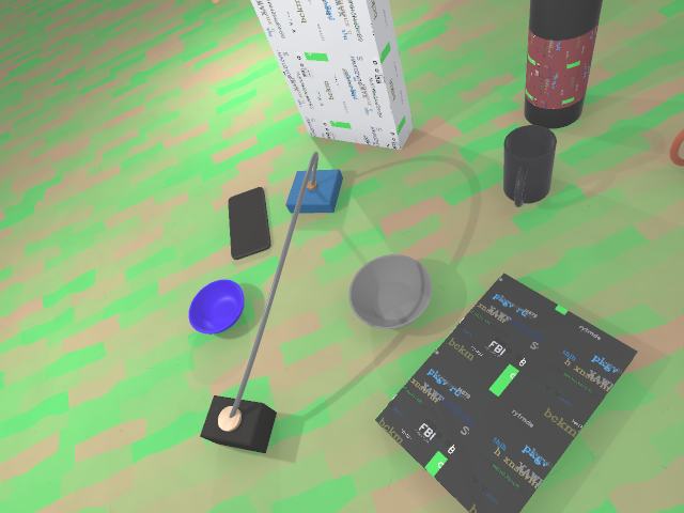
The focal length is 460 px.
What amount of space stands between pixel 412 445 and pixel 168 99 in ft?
3.21

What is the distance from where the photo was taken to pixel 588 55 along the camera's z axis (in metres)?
0.64

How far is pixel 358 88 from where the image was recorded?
0.72 metres

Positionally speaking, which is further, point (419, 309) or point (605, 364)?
point (419, 309)

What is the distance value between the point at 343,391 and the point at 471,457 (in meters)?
0.17

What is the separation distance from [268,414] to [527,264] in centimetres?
39.2

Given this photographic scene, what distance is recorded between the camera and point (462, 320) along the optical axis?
0.57 metres

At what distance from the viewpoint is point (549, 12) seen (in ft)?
1.93

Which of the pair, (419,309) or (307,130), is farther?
(307,130)

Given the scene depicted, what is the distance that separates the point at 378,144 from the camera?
81.4 centimetres

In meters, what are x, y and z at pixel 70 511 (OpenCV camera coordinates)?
(-0.359, 0.336, 0.604)

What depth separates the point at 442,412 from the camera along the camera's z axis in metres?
0.52

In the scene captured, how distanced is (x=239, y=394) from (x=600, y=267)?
47.9cm

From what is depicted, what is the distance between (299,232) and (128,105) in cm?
69.4

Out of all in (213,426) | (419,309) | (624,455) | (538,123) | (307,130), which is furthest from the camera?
(307,130)

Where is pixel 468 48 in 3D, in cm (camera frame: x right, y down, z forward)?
(24.9, -40.9, 90.0)

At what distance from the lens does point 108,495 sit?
60.1 centimetres

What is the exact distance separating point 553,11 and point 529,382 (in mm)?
462

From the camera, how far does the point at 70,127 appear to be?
3.830 ft

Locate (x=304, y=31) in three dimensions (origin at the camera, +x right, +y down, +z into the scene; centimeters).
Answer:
(-5.6, -33.3, 67.7)

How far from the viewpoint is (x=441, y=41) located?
0.94 m

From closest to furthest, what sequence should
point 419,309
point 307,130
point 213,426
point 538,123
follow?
1. point 213,426
2. point 419,309
3. point 538,123
4. point 307,130
